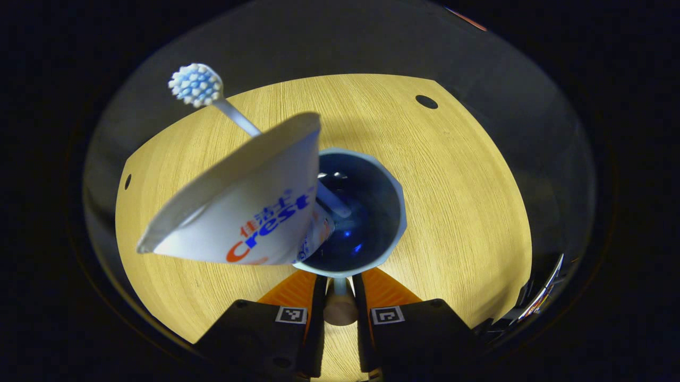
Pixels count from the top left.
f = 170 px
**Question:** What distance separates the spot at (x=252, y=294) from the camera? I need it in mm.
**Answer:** Close to 165 mm.

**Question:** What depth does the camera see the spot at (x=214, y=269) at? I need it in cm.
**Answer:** Maybe 17.1 cm.

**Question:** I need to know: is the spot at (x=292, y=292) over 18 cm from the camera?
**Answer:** No

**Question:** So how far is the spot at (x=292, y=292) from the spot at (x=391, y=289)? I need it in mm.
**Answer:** roughly 58 mm

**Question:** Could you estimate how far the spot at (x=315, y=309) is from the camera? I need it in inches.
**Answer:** Approximately 2.6 in.

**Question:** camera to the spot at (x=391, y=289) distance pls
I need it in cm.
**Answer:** About 8.4 cm from the camera.

